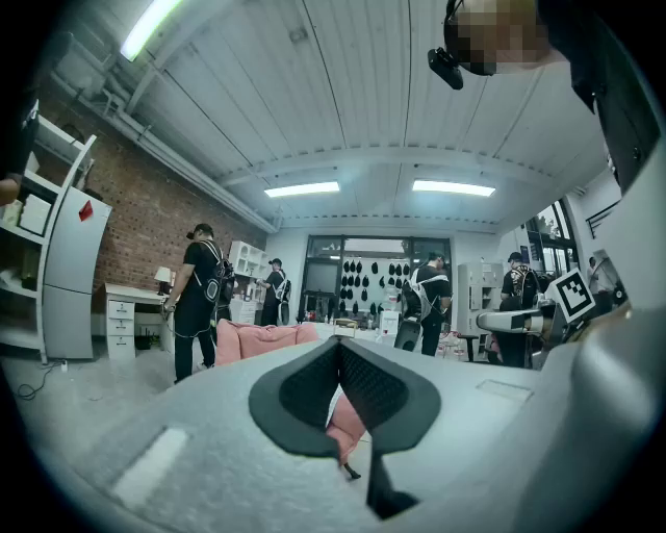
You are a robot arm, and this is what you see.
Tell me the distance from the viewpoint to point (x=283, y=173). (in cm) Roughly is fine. Roughly 240 centimeters.
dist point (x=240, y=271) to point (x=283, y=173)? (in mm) My estimate is 2139 millimeters.
